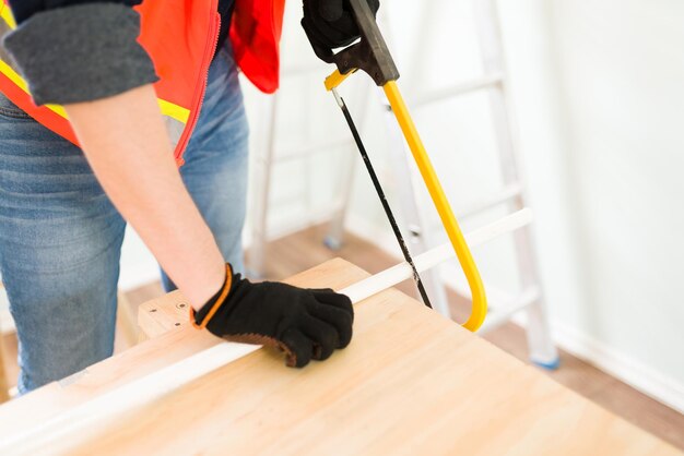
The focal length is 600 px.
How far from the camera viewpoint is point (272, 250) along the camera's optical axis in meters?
2.20

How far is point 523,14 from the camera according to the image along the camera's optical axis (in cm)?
146

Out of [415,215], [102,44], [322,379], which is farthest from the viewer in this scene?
[415,215]

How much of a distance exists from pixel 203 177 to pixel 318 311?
1.48ft

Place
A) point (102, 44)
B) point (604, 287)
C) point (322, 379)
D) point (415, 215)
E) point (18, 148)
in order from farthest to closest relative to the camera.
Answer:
point (604, 287) → point (415, 215) → point (18, 148) → point (322, 379) → point (102, 44)

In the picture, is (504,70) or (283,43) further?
(283,43)

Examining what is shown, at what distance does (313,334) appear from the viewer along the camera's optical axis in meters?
0.67

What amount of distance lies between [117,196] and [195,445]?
10.0 inches

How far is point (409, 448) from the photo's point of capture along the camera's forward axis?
59 centimetres

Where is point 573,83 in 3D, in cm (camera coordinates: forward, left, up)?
(145, -55, 35)

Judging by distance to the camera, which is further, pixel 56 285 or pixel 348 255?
pixel 348 255

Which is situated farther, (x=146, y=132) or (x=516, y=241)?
(x=516, y=241)

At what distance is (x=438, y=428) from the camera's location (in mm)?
608

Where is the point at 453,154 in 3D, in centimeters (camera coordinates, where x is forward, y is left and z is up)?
(182, -34, 22)

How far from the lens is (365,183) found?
2217 mm

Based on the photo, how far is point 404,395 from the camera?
2.12 ft

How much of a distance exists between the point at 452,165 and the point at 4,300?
4.59 ft

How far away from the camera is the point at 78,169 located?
0.82 metres

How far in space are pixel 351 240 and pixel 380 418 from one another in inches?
65.1

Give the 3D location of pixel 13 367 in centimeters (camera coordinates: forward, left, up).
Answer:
(168, 91, -39)

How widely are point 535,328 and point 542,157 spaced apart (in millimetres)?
461

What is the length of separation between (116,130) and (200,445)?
1.02 feet

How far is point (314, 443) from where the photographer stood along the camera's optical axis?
0.59 metres
